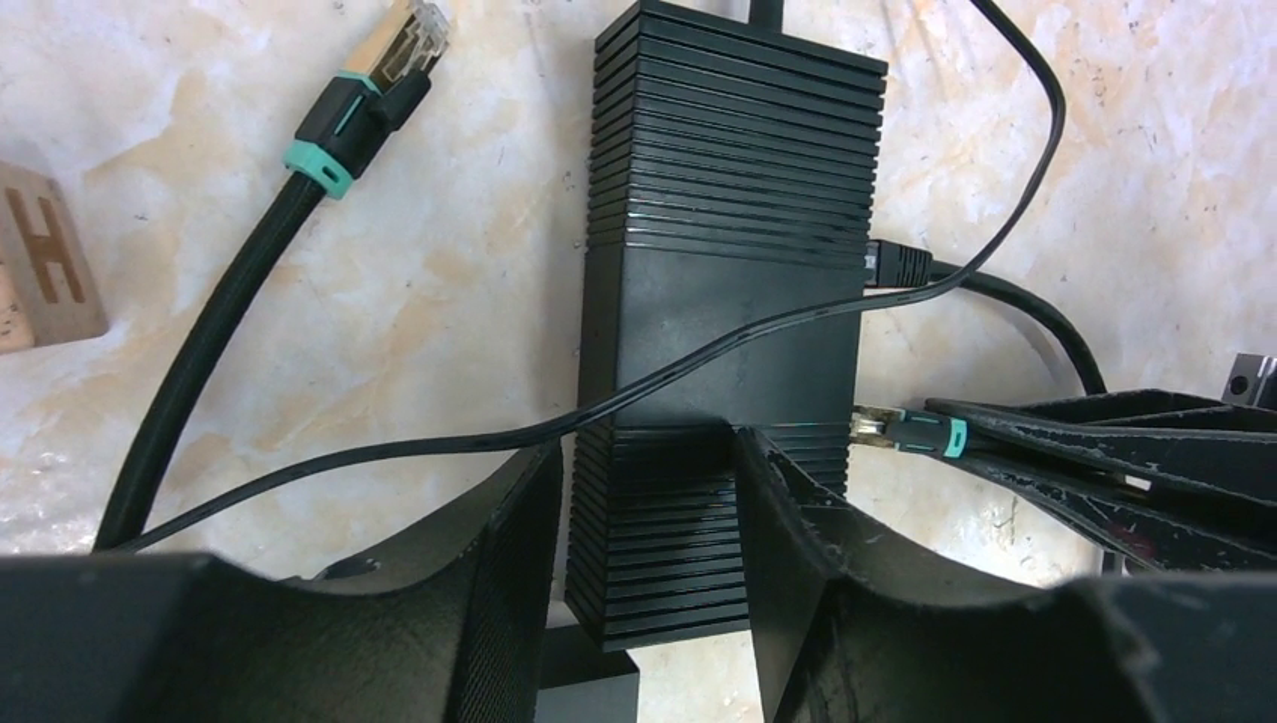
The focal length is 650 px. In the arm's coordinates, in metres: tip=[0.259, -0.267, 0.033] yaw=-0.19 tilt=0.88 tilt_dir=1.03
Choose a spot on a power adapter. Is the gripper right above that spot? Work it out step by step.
Power adapter: pixel (738, 109)
Going straight down, the gripper lands at: (649, 445)
Gap right in the image: about 0.016 m
Gap up in the image: about 0.074 m
Image right, in the arm's axes = (cos(yaw), sin(yaw)) = (cos(-0.19), sin(-0.19)) = (0.982, -0.189)
Image up, in the arm's axes = (-sin(yaw), cos(yaw)) = (0.189, 0.982)
Move = gap right * image right + gap up * image up = 0.016 * (0.982, -0.189) + 0.074 * (0.189, 0.982) = (0.030, 0.070) m
Goal = tip + move = (0.259, -0.267) + (0.030, 0.070) = (0.289, -0.197) m
Distance to move = sqrt(0.030^2 + 0.070^2) = 0.076 m
Lined up (within 0.02 m)? 0.076 >= 0.02, so no
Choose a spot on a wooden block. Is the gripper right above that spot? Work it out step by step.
Wooden block: pixel (50, 305)
Going straight down, the gripper lands at: (649, 445)
Gap right in the image: about -0.107 m
Gap up in the image: about 0.030 m
Image right, in the arm's axes = (cos(yaw), sin(yaw)) = (cos(-0.19), sin(-0.19)) = (0.982, -0.189)
Image up, in the arm's axes = (-sin(yaw), cos(yaw)) = (0.189, 0.982)
Move = gap right * image right + gap up * image up = -0.107 * (0.982, -0.189) + 0.030 * (0.189, 0.982) = (-0.099, 0.050) m
Goal = tip + move = (0.259, -0.267) + (-0.099, 0.050) = (0.160, -0.217) m
Distance to move = sqrt((-0.099)^2 + 0.050^2) = 0.111 m
Lined up (within 0.02 m)? 0.111 >= 0.02, so no
